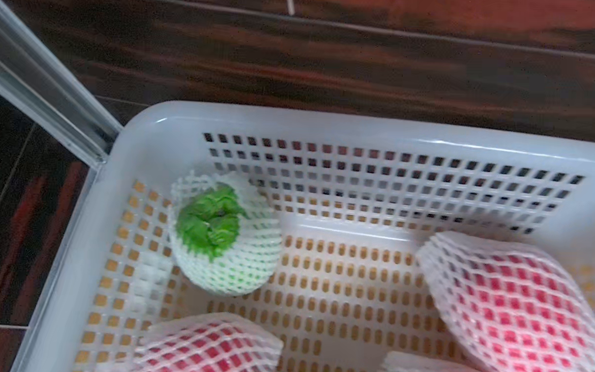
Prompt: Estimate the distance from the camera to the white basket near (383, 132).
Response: 20 centimetres

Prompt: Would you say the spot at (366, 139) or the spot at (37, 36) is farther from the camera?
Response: the spot at (37, 36)

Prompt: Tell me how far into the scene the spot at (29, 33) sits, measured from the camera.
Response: 26 centimetres

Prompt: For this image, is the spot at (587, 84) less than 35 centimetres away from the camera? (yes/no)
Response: yes

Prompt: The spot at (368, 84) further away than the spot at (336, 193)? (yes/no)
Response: no

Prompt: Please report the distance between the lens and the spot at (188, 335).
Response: 21 centimetres

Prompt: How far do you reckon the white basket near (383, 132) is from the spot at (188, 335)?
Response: 17 centimetres

